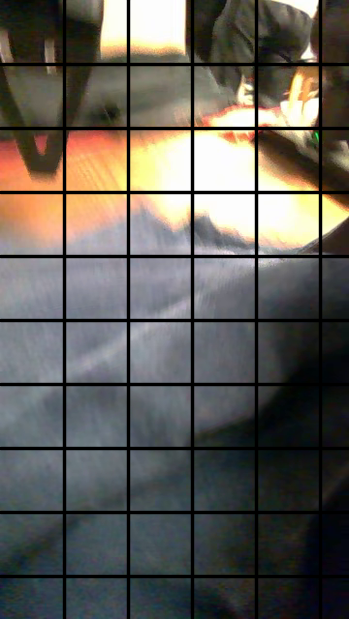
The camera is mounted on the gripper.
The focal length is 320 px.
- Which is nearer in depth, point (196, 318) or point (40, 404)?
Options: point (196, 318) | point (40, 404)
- point (40, 404)
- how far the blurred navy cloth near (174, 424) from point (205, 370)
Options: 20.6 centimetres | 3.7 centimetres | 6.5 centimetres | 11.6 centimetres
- 3.7 centimetres
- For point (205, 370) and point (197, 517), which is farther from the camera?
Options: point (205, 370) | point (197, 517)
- point (205, 370)
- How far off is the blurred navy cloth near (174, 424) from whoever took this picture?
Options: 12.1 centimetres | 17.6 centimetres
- 17.6 centimetres
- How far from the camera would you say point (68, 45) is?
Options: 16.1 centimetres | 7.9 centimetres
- 16.1 centimetres
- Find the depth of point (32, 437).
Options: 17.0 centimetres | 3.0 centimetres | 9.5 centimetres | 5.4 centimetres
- 17.0 centimetres
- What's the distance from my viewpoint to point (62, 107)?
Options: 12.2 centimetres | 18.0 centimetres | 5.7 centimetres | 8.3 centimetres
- 18.0 centimetres
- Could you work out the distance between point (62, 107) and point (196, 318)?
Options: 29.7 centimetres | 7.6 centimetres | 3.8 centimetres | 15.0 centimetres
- 15.0 centimetres
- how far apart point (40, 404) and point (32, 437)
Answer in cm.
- 2.0 centimetres
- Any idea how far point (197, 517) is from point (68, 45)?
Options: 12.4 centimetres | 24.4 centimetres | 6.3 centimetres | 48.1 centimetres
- 24.4 centimetres
